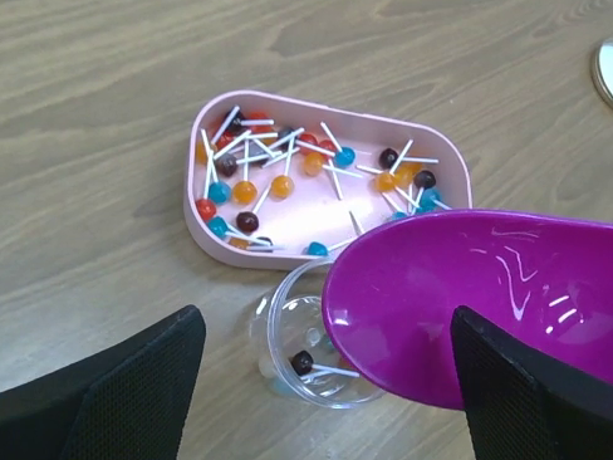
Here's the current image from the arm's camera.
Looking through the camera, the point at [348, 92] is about 38 centimeters away.
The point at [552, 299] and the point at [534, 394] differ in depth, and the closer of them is the point at [534, 394].
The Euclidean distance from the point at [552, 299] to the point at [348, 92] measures 26 centimeters.
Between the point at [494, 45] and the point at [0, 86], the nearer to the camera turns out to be the point at [0, 86].
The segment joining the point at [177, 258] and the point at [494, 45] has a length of 35 centimeters.
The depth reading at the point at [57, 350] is 27 centimeters.
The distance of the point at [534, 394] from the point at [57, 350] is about 26 centimeters.
